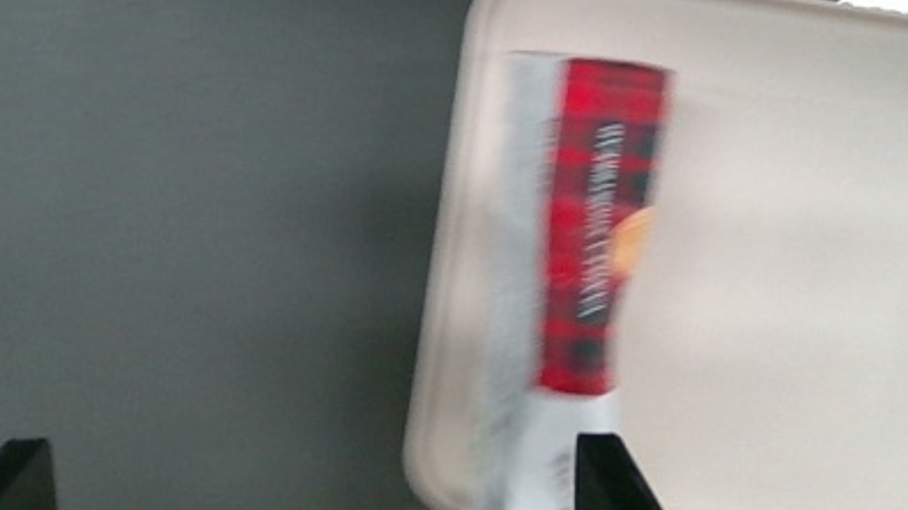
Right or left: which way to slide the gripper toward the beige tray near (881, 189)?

Right, as far as I can tell.

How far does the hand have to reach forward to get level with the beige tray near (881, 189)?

About 10.9 in, forward only.

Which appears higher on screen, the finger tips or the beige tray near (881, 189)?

The beige tray near (881, 189) is higher in the picture.

